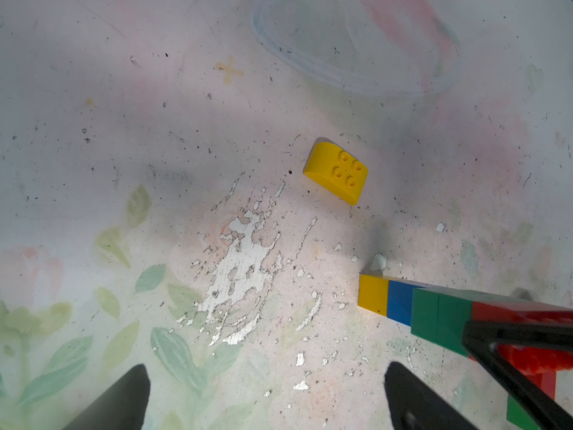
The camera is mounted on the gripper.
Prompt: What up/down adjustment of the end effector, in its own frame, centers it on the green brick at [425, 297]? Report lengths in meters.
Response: 0.029 meters down

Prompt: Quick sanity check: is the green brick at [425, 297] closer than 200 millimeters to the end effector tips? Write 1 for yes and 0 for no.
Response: 1

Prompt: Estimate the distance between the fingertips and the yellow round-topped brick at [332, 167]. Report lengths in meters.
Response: 0.174 meters

